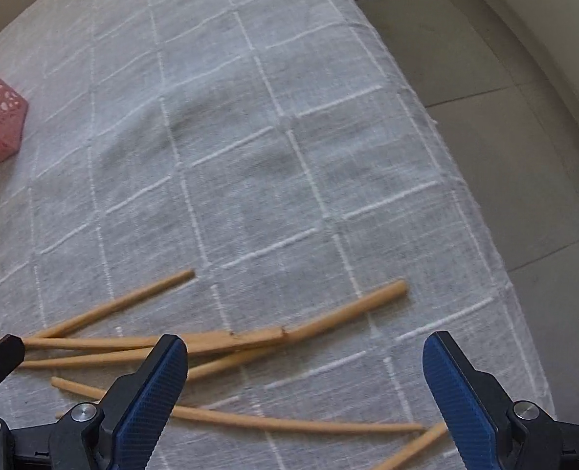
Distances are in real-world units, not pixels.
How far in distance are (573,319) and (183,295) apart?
1.902 feet

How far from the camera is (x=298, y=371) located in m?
0.17

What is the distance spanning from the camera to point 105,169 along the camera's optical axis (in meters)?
0.23

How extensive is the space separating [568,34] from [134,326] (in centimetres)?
67.1

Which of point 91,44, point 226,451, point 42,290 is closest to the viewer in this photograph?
point 226,451

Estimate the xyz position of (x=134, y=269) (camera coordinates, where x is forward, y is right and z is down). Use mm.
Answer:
(203, -98, 22)

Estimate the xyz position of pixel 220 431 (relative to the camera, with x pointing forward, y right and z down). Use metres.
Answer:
(0.170, -0.040, 0.110)

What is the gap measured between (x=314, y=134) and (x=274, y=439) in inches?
6.92

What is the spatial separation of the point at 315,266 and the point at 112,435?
13.5 cm

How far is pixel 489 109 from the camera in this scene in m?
0.51

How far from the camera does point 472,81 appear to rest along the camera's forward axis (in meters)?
0.52

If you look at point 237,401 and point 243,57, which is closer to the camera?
point 237,401

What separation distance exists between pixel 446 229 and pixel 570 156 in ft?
1.70

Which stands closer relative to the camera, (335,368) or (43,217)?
(335,368)

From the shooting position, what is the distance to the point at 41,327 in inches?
8.16

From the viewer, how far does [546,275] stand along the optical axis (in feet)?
1.45

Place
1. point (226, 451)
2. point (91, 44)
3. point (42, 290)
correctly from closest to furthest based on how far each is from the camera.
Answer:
1. point (226, 451)
2. point (42, 290)
3. point (91, 44)

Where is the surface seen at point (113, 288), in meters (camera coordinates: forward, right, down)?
(0.203, -0.114, 0.035)

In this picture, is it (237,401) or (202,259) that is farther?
(202,259)

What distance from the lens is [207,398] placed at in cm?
17.7

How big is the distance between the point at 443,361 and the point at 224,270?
0.13 meters

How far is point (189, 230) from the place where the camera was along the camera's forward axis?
0.661ft

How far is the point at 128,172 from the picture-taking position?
0.722 feet
